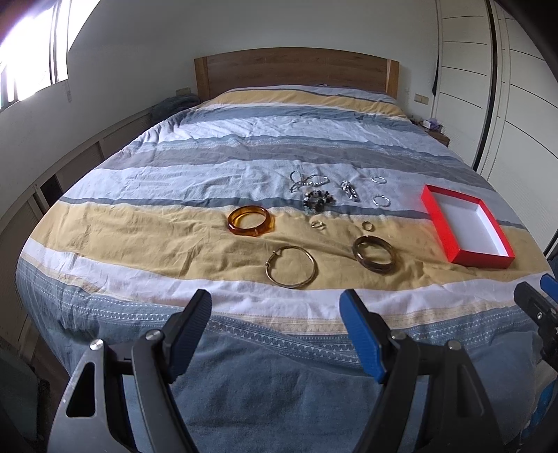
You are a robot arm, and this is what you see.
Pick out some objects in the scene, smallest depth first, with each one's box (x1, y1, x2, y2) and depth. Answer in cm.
- dark brown bangle: [352, 236, 397, 274], 28.2 cm
- dark brown bangle: [228, 205, 273, 237], 35.9 cm
- black beaded bracelet: [303, 190, 334, 214], 40.7 cm
- silver bracelet: [340, 181, 360, 201], 45.1 cm
- silver bracelet: [289, 170, 329, 193], 47.4 cm
- wooden nightstand: [420, 126, 450, 147], 136.7 cm
- wooden headboard: [194, 47, 399, 101], 150.9 cm

